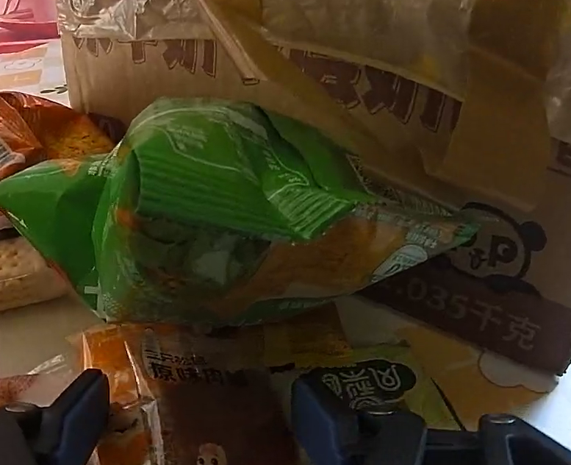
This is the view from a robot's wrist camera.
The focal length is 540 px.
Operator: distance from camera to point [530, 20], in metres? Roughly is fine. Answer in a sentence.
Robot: The picture puts point [530, 20] at a depth of 0.15 m.
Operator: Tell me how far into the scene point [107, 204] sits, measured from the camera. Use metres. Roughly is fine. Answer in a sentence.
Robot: The camera sees point [107, 204] at a depth of 0.14 m.
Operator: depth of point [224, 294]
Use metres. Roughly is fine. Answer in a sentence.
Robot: In camera coordinates, point [224, 294] has a depth of 0.15 m.
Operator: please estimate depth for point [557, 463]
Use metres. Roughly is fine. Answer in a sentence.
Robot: The range from the camera to point [557, 463] is 0.08 m.
